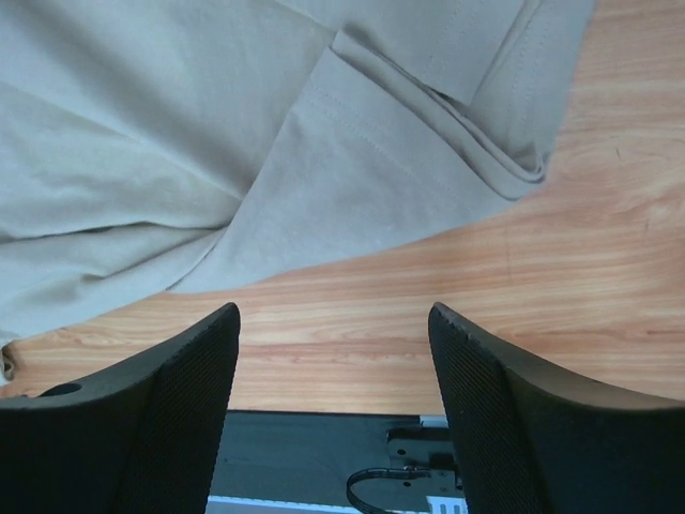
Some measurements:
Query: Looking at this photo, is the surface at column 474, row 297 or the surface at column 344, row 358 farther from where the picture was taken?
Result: the surface at column 344, row 358
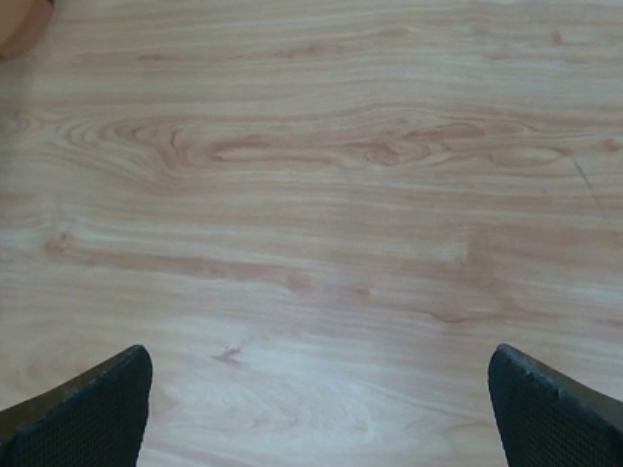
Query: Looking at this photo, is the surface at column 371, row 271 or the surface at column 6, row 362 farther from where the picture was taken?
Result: the surface at column 6, row 362
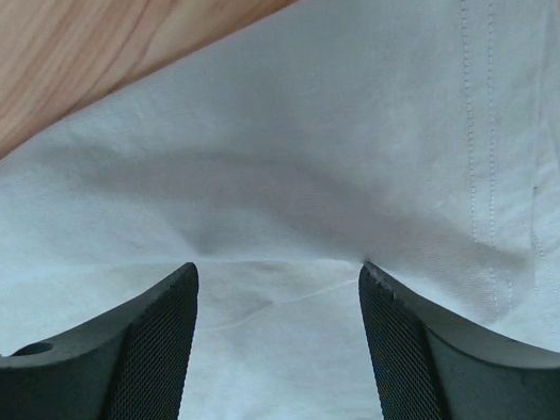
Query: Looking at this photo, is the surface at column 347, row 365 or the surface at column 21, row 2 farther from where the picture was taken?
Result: the surface at column 347, row 365
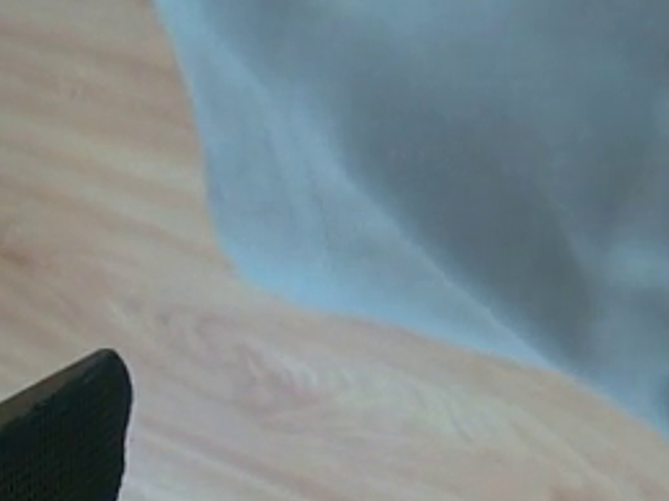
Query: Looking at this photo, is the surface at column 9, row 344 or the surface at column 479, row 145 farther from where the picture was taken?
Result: the surface at column 9, row 344
